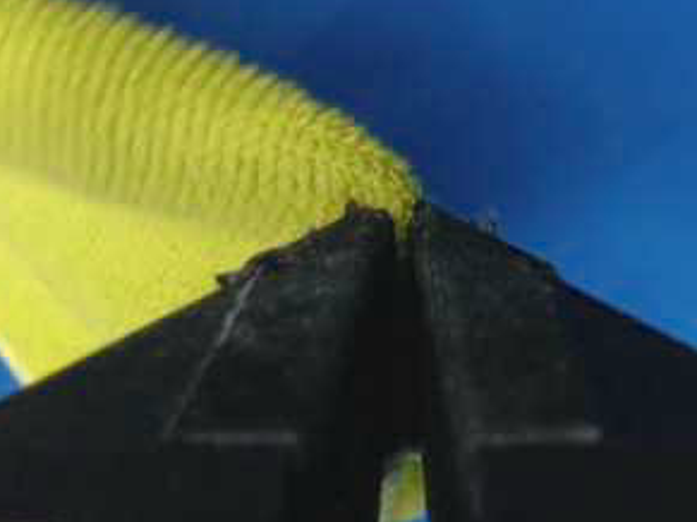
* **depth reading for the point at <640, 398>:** 9.5 cm
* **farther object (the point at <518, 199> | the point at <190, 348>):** The point at <518, 199>
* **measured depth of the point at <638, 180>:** 30.9 cm
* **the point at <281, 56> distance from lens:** 32.0 cm
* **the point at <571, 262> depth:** 30.8 cm
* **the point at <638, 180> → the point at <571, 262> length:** 2.1 cm
